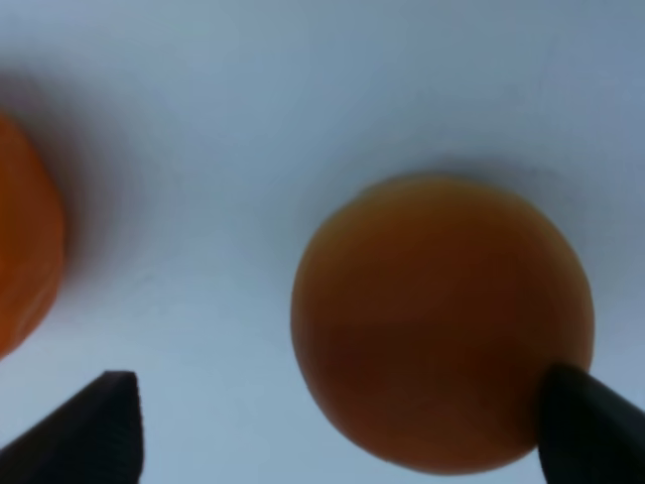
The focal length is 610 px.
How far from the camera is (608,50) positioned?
0.151 m

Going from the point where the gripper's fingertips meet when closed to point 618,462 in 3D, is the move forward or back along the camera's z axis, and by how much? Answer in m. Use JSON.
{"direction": "back", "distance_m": 0.029}

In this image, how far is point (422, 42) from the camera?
0.152 meters

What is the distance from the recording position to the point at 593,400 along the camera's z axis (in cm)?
10.0

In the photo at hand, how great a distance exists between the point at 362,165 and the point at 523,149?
42 millimetres

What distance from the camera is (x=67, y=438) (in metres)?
0.091

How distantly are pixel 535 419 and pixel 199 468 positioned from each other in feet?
0.363

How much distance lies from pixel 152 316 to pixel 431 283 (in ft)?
0.293

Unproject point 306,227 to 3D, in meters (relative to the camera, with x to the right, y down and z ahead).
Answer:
(-0.004, -0.005, 0.167)

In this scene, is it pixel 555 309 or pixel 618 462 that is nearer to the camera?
pixel 618 462

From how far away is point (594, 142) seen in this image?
0.156 metres

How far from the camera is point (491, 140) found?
0.158 metres

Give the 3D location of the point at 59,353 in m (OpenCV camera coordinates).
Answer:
(-0.078, 0.032, 0.183)

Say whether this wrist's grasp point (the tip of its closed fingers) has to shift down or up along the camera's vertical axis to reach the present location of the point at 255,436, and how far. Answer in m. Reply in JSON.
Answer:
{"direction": "down", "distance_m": 0.027}

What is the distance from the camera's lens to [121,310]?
0.584 ft

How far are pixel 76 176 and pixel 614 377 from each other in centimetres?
16.0

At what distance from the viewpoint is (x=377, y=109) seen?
15.7cm

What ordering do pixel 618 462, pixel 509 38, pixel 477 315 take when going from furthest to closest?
1. pixel 509 38
2. pixel 477 315
3. pixel 618 462

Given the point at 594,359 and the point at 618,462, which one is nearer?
the point at 618,462

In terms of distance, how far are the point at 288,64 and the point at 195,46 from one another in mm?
24

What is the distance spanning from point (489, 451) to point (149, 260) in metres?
0.103

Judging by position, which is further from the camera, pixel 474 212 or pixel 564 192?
pixel 564 192

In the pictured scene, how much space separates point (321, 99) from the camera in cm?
15.8

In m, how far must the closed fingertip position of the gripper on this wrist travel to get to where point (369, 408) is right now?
0.015

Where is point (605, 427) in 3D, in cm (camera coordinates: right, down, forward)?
(4.3, 2.7, 9.4)

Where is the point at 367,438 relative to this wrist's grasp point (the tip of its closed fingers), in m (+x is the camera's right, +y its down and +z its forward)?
(0.005, 0.012, 0.015)

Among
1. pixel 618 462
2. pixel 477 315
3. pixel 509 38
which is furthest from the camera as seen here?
pixel 509 38
